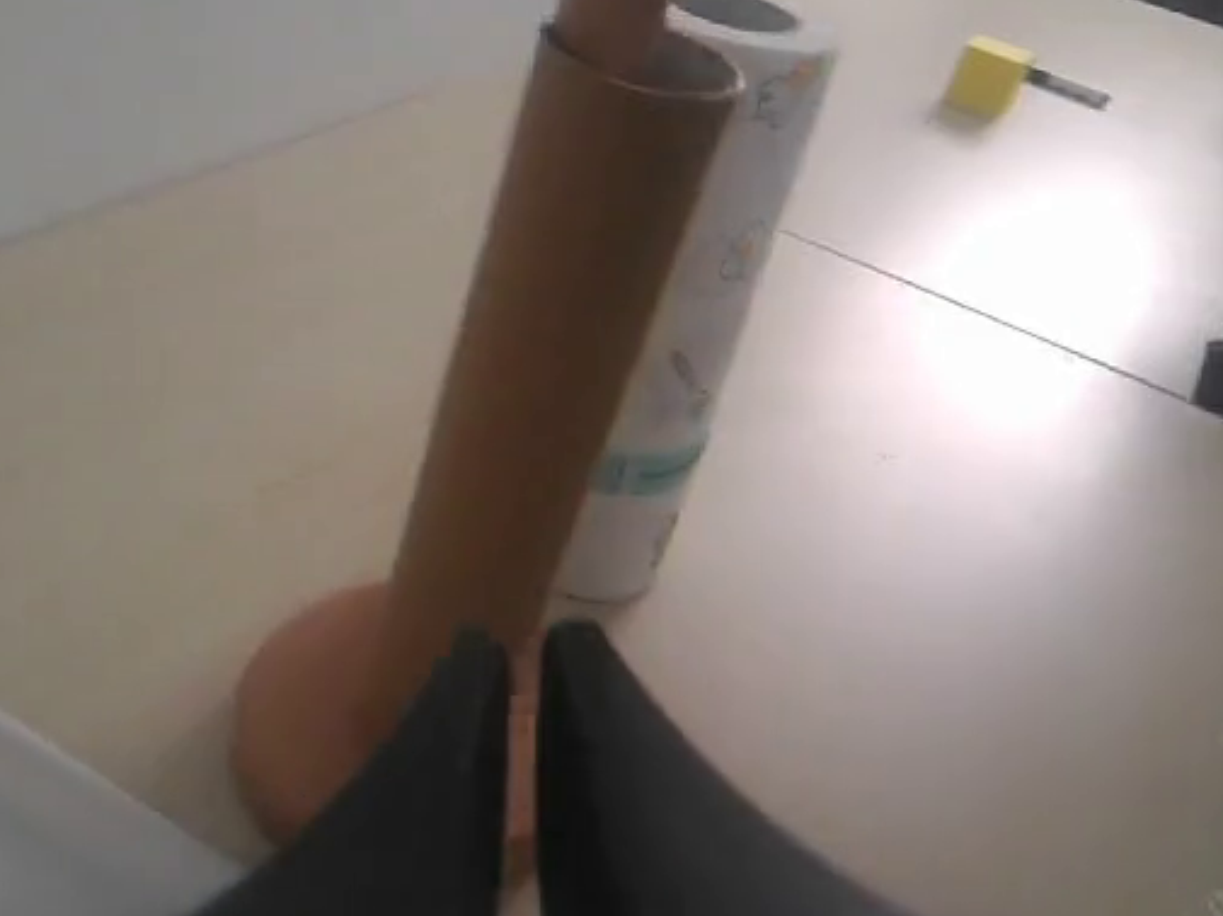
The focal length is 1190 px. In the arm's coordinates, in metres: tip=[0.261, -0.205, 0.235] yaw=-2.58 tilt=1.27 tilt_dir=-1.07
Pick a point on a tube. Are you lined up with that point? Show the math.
Tube: at (553, 355)
Spot straight below the gripper: below the picture
Error right in the picture ≈ 0.020 m
Error up in the picture ≈ 0.181 m
Picture right, in the arm's axes = (cos(yaw), sin(yaw)) = (cos(-2.58), sin(-2.58)) = (-0.846, -0.533)
Picture up, in the arm's axes = (-sin(yaw), cos(yaw)) = (0.533, -0.846)
Move = error right * picture right + error up * picture up = 0.020 * (-0.846, -0.533) + 0.181 * (0.533, -0.846) = (0.080, -0.164) m
New position = tip + move = (0.261, -0.205) + (0.080, -0.164) = (0.341, -0.369) m
Distance to move = sqrt(0.080^2 + (-0.164)^2) = 0.182 m
Lined up (within 0.02 m)? 0.182 >= 0.02, so no
